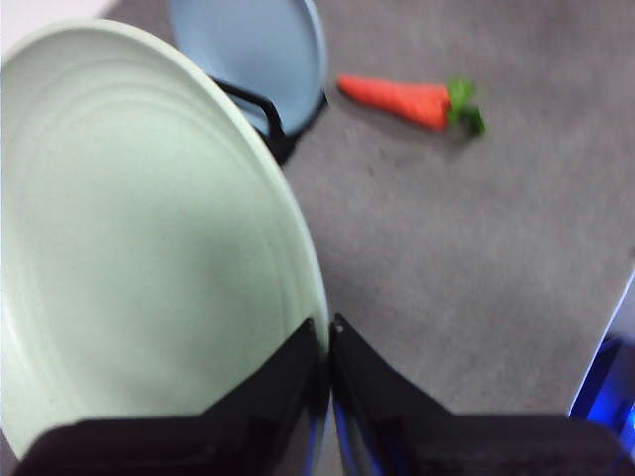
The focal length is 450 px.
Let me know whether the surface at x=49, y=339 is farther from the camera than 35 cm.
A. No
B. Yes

A.

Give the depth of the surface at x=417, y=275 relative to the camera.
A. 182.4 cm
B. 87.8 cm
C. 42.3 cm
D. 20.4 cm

C.

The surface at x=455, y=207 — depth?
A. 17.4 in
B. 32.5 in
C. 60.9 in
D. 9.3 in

A.

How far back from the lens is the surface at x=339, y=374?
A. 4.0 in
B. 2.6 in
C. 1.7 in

A.

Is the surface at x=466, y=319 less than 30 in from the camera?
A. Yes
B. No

A.

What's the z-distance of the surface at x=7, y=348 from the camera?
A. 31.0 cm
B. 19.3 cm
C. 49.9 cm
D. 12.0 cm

B.

